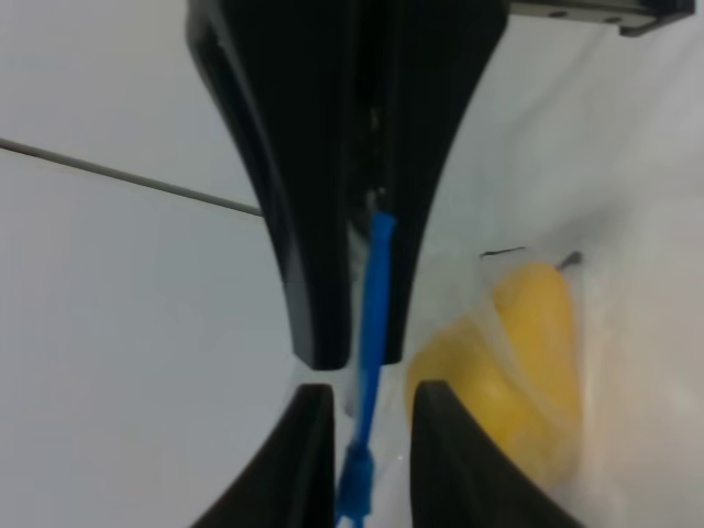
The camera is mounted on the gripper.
Give me the range from the camera to the surface at (x=67, y=86). Report lengths in m. Tell me briefly. Roughly 0.425 m.
What's the distance to the surface at (x=100, y=187) from the camera position? Report lengths in m. Tell me briefly. Maybe 0.441 m.
Please give distance of the surface at (x=59, y=250) from the surface at (x=679, y=295). Report lengths in m. Tell me briefly. ~0.362 m
For the surface at (x=528, y=48) and the surface at (x=679, y=295), whose distance to the camera is larger? Tell me briefly. Probably the surface at (x=528, y=48).
In three-dimensional space, how far apart are the surface at (x=100, y=187) and the surface at (x=499, y=495)? Report lengths in m. Tell me briefly. roughly 0.412 m
Looking at this photo, what's the depth of the surface at (x=59, y=250)? Report lengths in m. Tell me briefly. 0.435 m.
Between the surface at (x=499, y=495) and the surface at (x=139, y=57), which is further from where the shot was taken? Tell me briefly. The surface at (x=139, y=57) lies farther out.
